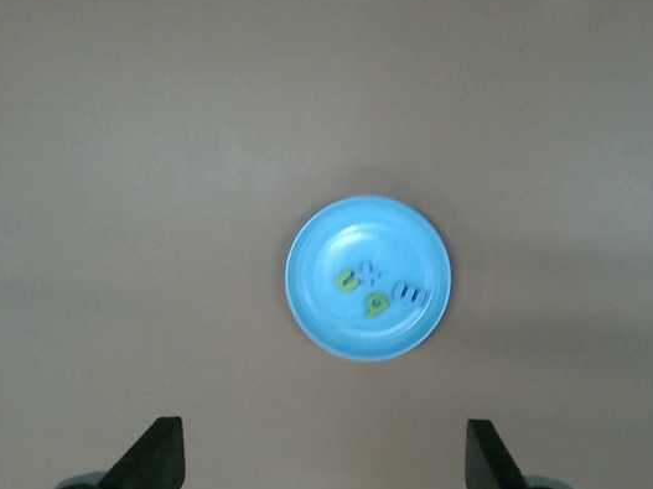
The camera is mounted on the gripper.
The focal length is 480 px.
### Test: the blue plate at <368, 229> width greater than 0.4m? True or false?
False.

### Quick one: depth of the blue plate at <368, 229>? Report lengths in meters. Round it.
Somewhere near 0.59m.

